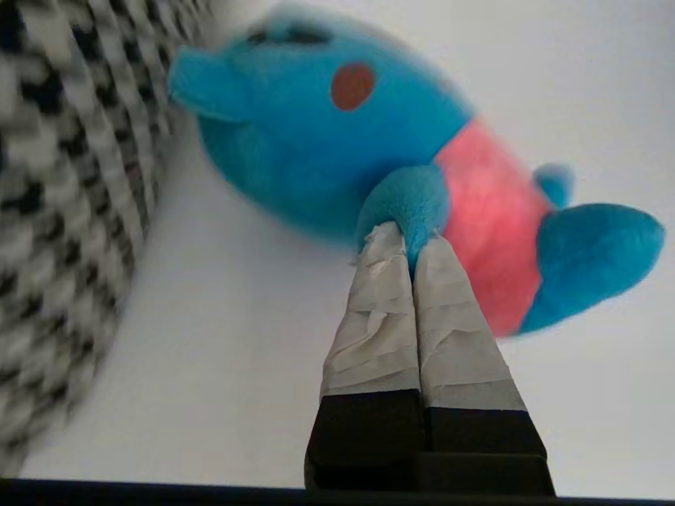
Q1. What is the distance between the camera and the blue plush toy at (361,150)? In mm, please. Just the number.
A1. 156

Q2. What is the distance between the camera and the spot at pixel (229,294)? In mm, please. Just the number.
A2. 243

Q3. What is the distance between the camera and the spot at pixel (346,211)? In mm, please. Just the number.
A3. 166

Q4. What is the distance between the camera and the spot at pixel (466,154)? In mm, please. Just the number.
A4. 156

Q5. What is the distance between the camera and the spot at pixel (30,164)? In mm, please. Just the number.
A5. 135

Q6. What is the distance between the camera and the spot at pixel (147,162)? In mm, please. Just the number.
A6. 210

